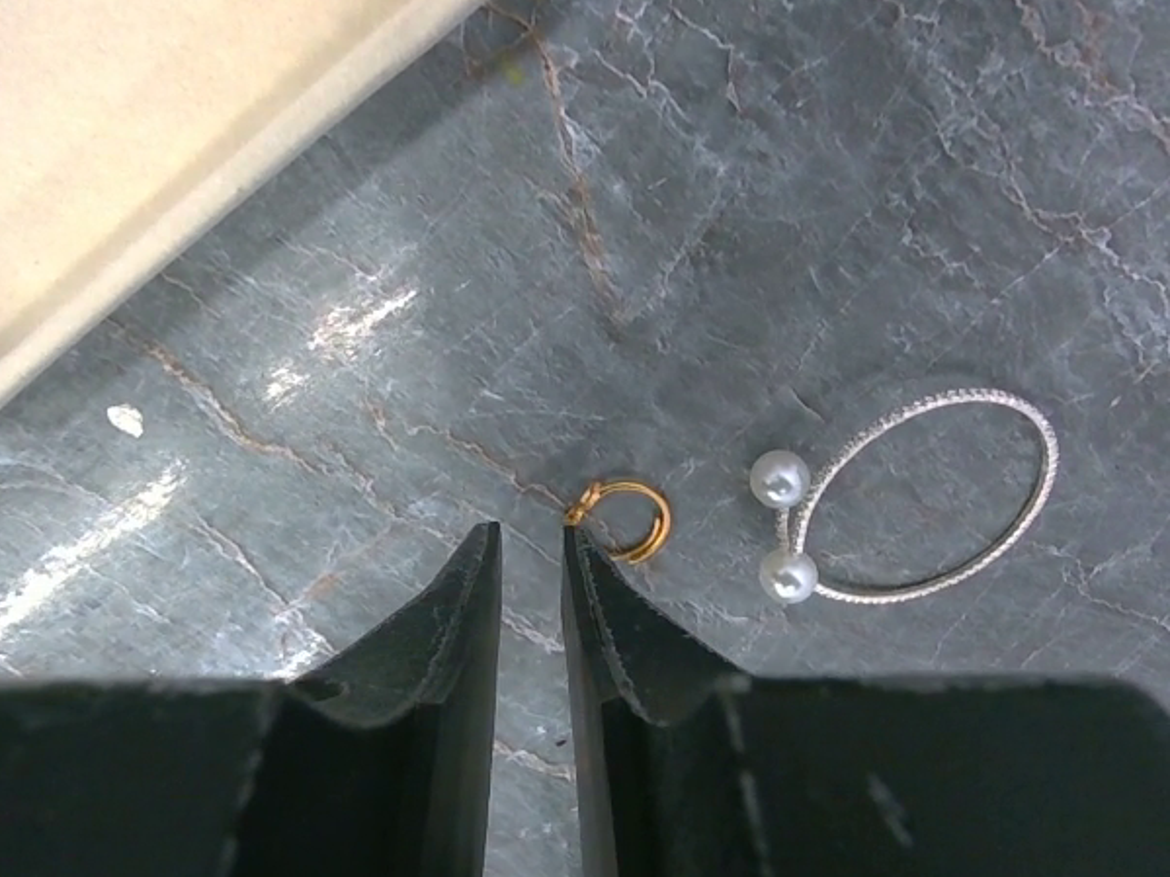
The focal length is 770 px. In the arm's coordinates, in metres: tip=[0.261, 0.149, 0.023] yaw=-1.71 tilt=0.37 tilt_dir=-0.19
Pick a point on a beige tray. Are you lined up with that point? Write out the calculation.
Beige tray: at (108, 108)
Going straight down, the gripper lands at: (530, 505)
Error right in the image ≈ -0.065 m
Error up in the image ≈ 0.079 m
Image right, in the arm's axes = (cos(yaw), sin(yaw)) = (cos(-1.71), sin(-1.71)) = (-0.139, -0.990)
Image up, in the arm's axes = (-sin(yaw), cos(yaw)) = (0.990, -0.139)
Move = error right × image right + error up × image up = -0.065 × (-0.139, -0.990) + 0.079 × (0.990, -0.139) = (0.087, 0.053) m
New position = tip + move = (0.261, 0.149) + (0.087, 0.053) = (0.348, 0.202) m
Length of the move = √(0.087² + 0.053²) = 0.102 m
Lined up (within 0.02 m)? 0.102 ≥ 0.02, so no
